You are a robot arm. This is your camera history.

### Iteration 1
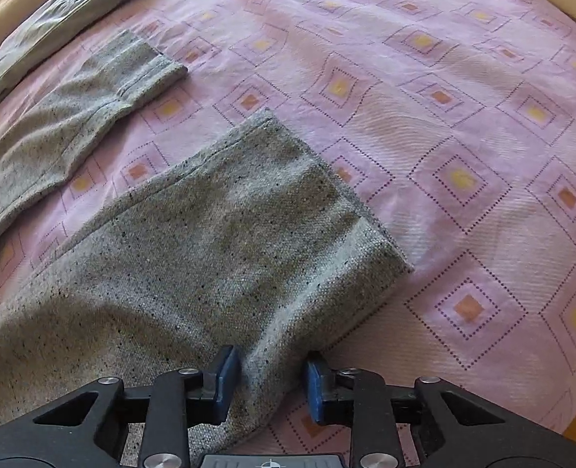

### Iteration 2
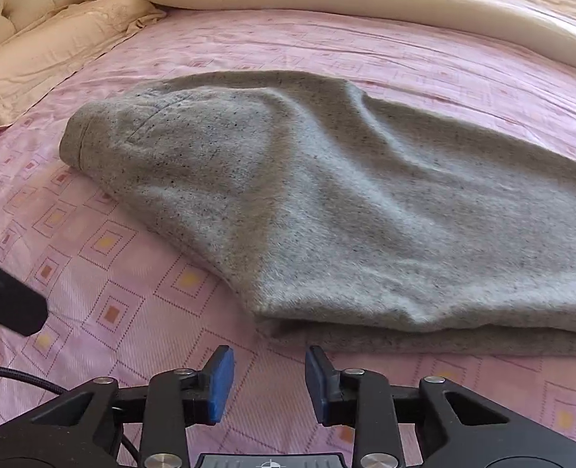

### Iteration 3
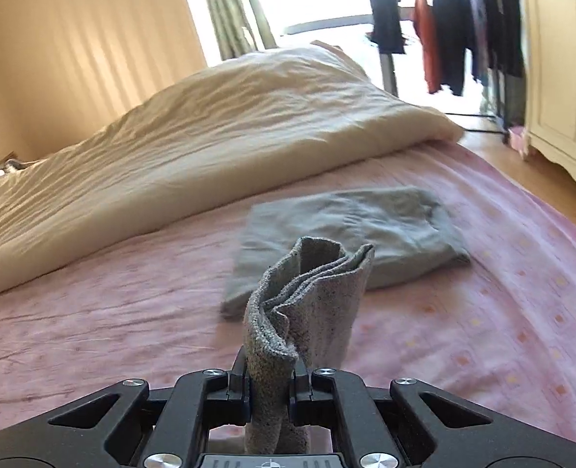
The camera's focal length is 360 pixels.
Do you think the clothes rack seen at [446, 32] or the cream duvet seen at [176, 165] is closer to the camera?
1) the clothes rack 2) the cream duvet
2

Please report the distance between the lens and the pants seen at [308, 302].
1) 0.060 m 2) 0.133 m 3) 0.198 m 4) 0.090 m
2

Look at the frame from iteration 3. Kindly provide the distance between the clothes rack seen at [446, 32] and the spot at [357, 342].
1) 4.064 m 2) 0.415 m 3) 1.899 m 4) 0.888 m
3

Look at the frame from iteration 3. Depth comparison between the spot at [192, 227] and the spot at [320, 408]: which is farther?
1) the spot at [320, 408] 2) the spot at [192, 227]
2

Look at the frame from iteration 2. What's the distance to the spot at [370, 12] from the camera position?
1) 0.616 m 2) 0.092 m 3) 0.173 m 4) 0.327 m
1

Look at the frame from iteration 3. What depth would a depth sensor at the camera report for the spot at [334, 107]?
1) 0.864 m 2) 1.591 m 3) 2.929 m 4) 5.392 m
1

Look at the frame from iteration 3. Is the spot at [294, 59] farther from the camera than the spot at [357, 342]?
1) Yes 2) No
1

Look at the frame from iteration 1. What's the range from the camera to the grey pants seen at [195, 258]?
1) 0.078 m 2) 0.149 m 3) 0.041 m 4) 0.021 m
2

